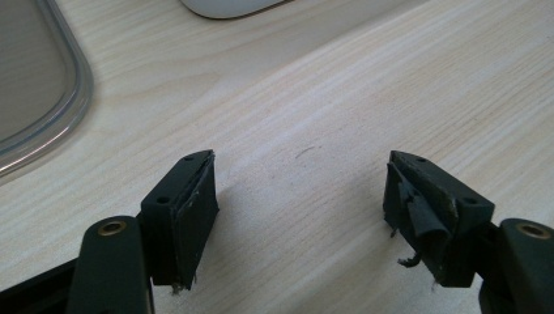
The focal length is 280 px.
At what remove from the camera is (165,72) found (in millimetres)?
141

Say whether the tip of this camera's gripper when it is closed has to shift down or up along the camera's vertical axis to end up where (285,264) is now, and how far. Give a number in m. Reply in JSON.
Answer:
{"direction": "down", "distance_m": 0.029}

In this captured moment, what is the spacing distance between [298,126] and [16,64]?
144 mm

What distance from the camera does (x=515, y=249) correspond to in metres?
0.049

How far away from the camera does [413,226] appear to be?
66 mm

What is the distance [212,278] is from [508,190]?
0.116m

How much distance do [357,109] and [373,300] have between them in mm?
78

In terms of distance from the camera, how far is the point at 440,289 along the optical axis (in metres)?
0.092

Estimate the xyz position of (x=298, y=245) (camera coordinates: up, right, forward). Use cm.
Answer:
(-3.1, 0.8, 10.0)

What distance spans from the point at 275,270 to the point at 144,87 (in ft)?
0.342

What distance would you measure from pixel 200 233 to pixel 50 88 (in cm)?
11.4

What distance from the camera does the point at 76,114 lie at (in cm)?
12.3

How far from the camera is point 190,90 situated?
0.443ft

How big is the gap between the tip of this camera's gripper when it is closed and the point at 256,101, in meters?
0.043

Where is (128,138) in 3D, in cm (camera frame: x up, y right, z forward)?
(0.8, -6.4, 12.2)

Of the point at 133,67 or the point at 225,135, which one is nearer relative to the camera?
the point at 225,135

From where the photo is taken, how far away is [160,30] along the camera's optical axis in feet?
0.515

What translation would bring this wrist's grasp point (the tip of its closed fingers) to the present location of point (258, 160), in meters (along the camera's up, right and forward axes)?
(0.006, -0.017, 0.003)

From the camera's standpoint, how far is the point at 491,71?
0.465ft

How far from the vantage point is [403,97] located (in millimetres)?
133

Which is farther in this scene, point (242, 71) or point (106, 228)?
point (242, 71)

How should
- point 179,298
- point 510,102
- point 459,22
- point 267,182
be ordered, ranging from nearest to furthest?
1. point 179,298
2. point 267,182
3. point 510,102
4. point 459,22

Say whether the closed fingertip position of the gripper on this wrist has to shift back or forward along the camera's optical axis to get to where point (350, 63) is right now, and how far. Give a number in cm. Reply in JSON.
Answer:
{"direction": "forward", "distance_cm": 3.0}

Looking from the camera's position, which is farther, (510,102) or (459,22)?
(459,22)

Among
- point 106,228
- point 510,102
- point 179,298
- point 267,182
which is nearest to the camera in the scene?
point 106,228

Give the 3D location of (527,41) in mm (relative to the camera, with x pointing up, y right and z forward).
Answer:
(63, 136, 153)

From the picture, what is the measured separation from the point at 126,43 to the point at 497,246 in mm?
176
